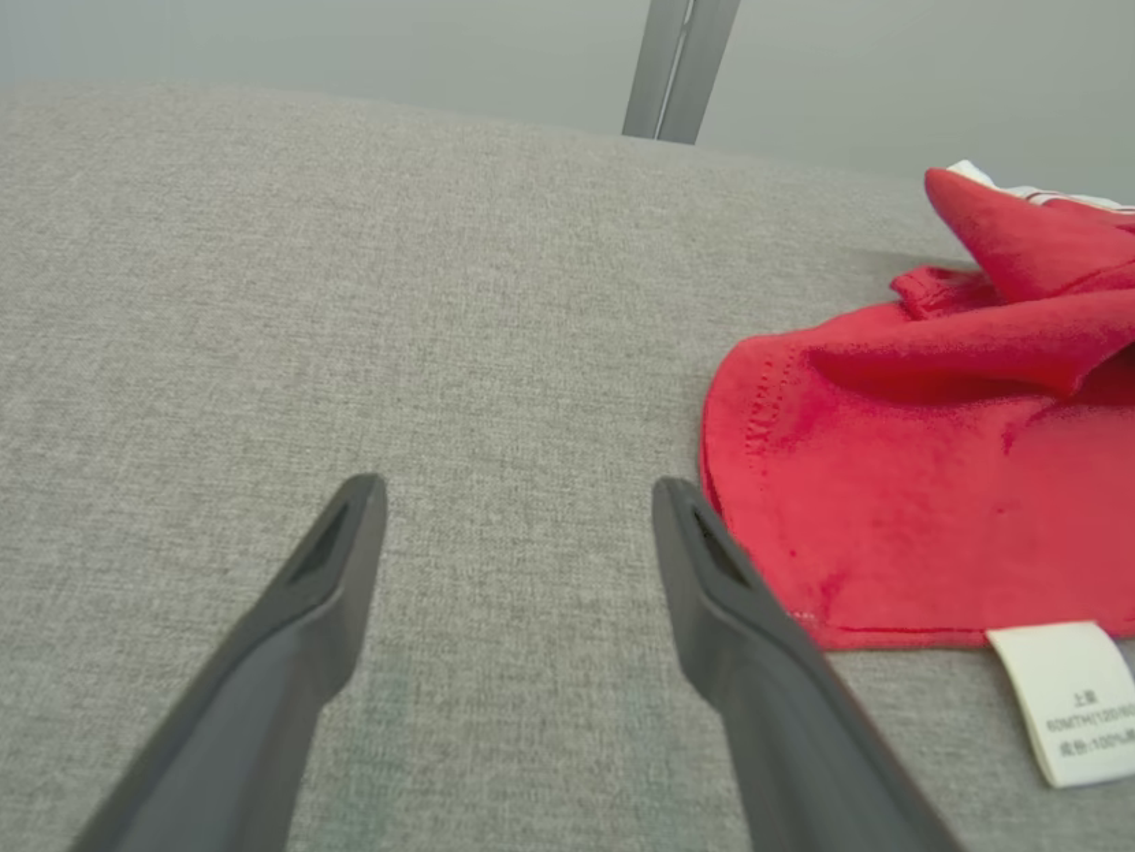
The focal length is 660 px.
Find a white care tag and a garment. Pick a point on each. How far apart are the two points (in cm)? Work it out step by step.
White care tag: at (1083, 711), depth ≈ 13.0 cm
Garment: at (1048, 445), depth ≈ 18.4 cm
Gap across the image ≈ 6.7 cm
Depth gap = 18.4 - 13.0 = 5.4 cm
Total distance = √(gap across the image² + depth gap²) = √(6.7² + 5.4²) = 8.6 cm
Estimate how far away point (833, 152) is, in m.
0.633
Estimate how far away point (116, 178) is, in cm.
24.7
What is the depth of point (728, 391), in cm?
17.4
